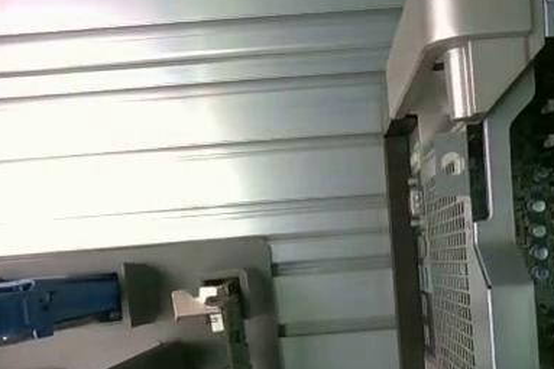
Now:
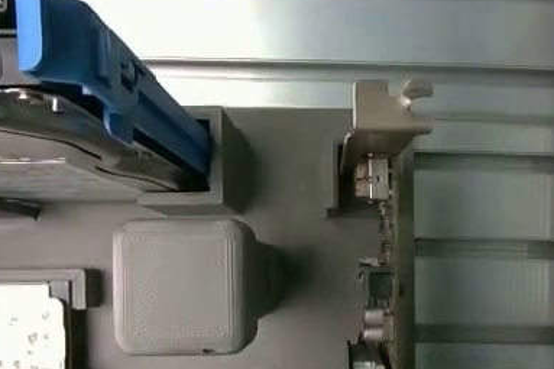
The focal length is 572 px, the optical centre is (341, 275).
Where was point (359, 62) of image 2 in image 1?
[226, 205]
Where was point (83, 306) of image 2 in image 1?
out of view
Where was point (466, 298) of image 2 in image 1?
[320, 364]
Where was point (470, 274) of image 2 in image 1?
[321, 346]
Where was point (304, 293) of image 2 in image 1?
out of view
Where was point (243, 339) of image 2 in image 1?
out of view
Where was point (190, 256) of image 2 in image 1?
out of view
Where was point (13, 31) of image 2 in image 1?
out of view
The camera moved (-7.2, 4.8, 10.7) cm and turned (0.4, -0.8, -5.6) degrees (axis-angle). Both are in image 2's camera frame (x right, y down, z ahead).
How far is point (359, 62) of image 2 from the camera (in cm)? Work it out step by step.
In image 1: (226, 205)
Lens distortion: small
With the camera's turn undone = (226, 205) rotated by (-0.4, 0.8, 5.6) degrees = (242, 199)
Parallax in y = 199 - 62 = 137 px
Pixels from centre = 199 - 275 = -76 px
Depth = (focal length * move down - pixels from centre * move ahead) / parallax = (572 * 4.8 - (-76) * 10.7) / 137 = (2745.6 - (-813.2)) / 137 = 3558.8 / 137 = 26.0 cm
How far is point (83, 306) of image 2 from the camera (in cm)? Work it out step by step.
In image 1: out of view, so can't triangulate
Depth by eye ≈ 24.6 cm
